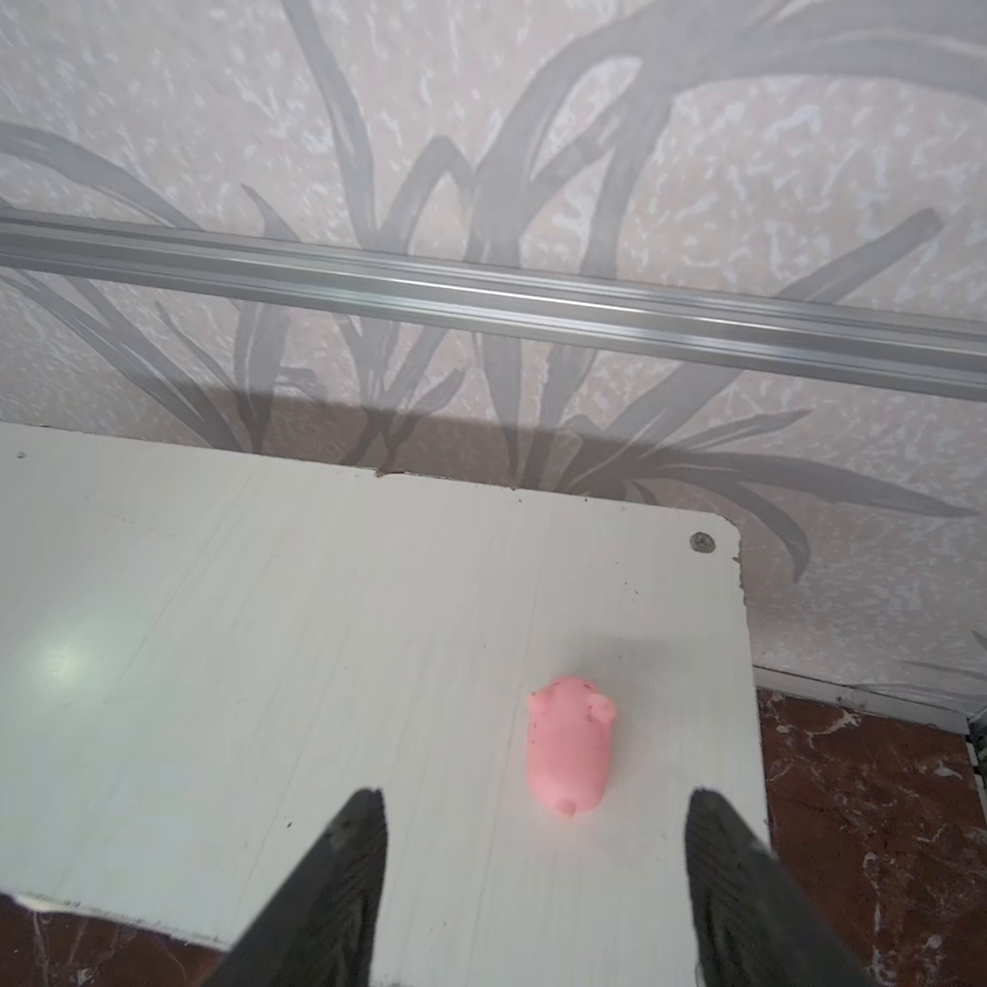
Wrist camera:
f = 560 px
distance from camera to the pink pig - 20 cm
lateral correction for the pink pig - Right
